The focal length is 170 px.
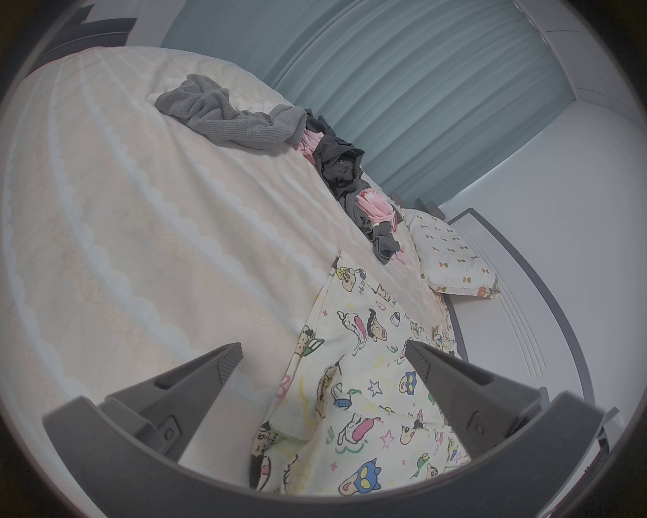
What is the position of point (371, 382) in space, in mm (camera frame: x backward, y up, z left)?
(-187, -155, -61)

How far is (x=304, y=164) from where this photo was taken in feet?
1.314

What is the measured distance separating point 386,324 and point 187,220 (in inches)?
12.11

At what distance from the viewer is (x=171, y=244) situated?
0.401 ft

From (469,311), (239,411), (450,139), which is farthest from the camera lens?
(450,139)

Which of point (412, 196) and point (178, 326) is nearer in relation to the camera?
point (178, 326)

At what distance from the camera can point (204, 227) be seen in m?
0.148

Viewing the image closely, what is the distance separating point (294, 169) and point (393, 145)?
1.219 meters

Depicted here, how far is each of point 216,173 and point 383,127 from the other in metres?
1.379

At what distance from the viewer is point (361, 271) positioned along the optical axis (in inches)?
11.61

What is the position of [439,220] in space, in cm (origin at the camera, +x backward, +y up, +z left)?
(-99.5, 25.4, -76.3)

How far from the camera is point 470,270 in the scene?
615 millimetres

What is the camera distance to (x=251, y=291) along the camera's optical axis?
15.3cm

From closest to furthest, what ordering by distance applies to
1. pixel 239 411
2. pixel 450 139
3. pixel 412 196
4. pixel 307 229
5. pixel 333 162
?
pixel 239 411
pixel 307 229
pixel 333 162
pixel 450 139
pixel 412 196

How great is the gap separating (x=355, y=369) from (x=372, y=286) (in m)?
0.153

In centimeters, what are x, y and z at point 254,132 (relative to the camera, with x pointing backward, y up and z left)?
(-23.8, 20.8, 11.2)

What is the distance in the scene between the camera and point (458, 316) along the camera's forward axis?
67.1 centimetres

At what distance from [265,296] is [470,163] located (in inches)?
71.10

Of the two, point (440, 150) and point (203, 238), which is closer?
point (203, 238)

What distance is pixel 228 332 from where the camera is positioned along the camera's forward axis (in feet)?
0.408

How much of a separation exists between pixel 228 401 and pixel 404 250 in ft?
1.943

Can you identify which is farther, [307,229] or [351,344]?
[307,229]

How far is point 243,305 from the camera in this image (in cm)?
14.2
